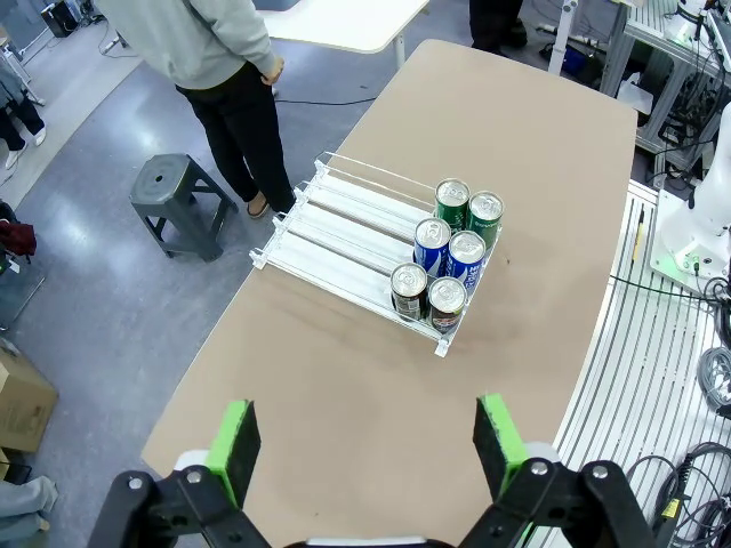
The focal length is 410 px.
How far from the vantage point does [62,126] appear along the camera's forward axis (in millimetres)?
2514

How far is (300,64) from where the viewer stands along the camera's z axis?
2324 millimetres

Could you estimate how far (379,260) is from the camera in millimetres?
710

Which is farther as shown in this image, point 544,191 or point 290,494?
point 544,191

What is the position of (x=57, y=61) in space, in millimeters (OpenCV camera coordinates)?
(-3446, -2413, 3164)

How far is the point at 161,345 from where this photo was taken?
164.8 centimetres

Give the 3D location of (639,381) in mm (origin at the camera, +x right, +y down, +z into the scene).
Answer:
(554, 213, 691)

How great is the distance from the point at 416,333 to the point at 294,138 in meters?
1.706

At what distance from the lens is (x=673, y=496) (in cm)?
55.4

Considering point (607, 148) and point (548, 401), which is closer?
point (548, 401)

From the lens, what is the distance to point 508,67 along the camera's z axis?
0.898m

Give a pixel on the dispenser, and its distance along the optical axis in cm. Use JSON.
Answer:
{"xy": [338, 223], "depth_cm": 75.2}

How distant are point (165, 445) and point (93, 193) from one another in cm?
215.5

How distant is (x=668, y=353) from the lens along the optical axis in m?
0.704

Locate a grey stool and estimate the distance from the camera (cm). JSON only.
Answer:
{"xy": [182, 203], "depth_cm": 150.7}

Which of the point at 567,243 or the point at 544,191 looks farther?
the point at 544,191

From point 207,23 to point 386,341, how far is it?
0.901 m

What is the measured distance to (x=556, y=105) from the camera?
83.4cm

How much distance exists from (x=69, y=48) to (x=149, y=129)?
2.756 meters
